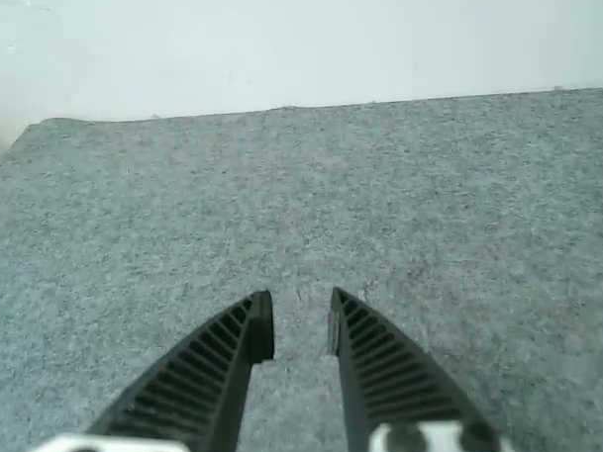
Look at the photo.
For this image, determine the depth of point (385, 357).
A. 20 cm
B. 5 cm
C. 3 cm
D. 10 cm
D.
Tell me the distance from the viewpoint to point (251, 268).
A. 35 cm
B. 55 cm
A.
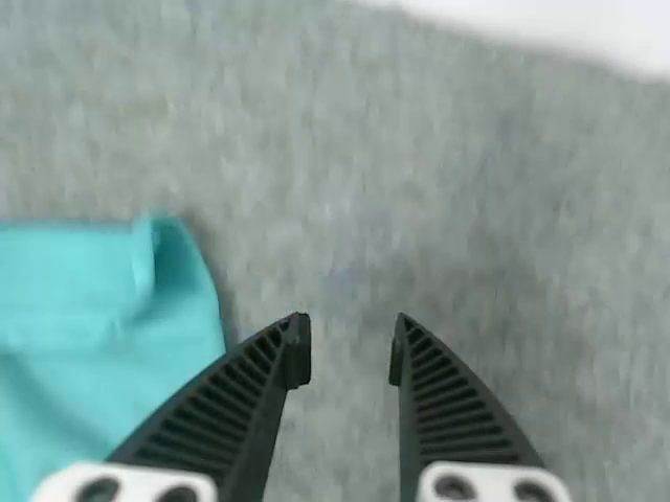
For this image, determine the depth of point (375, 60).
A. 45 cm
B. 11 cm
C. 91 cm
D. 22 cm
D.
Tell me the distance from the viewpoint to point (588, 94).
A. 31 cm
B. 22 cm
B.
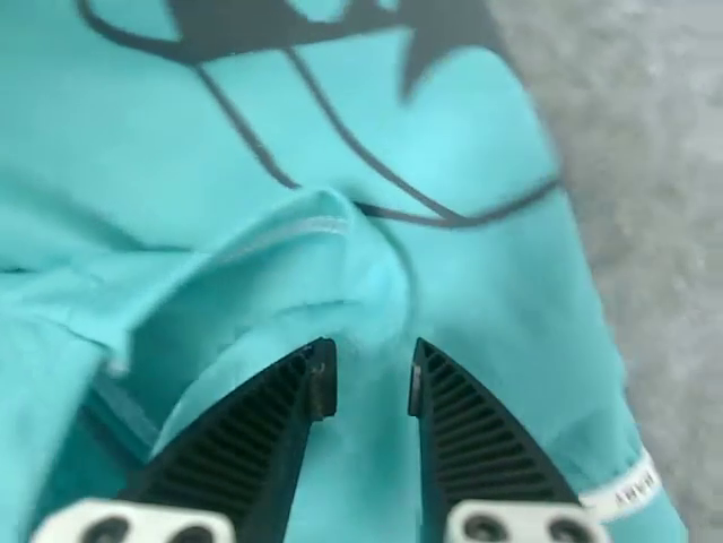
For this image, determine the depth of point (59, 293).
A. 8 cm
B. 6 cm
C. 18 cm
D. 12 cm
D.
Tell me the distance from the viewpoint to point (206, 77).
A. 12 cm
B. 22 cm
A.
